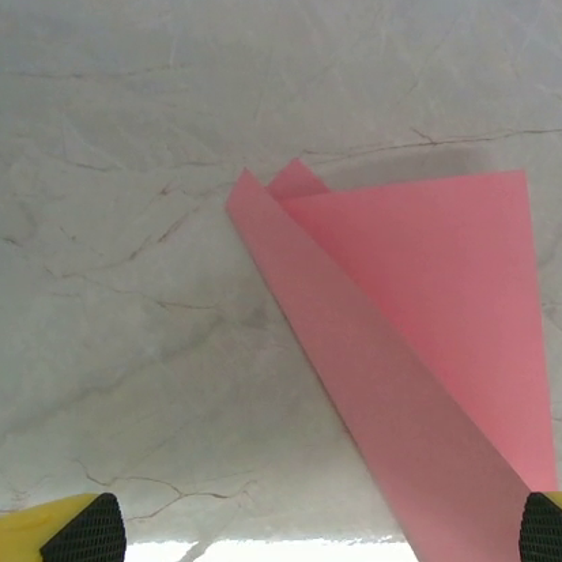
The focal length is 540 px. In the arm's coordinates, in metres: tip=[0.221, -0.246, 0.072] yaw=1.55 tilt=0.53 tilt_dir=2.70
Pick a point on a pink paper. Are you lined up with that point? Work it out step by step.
Pink paper: at (455, 494)
Where the gripper would land: (273, 454)
Gap right in the image ≈ 0.052 m
Gap up in the image ≈ -0.015 m
Image right, in the arm's axes = (cos(yaw), sin(yaw)) = (cos(1.55), sin(1.55)) = (0.021, 1.000)
Image up, in the arm's axes = (-sin(yaw), cos(yaw)) = (-1.000, 0.021)
Move = gap right * image right + gap up * image up = 0.052 * (0.021, 1.000) + (-0.015) * (-1.000, 0.021) = (0.016, 0.052) m
Target = tip + move = (0.221, -0.246) + (0.016, 0.052) = (0.237, -0.194) m
Length of the move = sqrt(0.016^2 + 0.052^2) = 0.054 m
Lined up (within 0.02 m)? 0.054 >= 0.02, so no
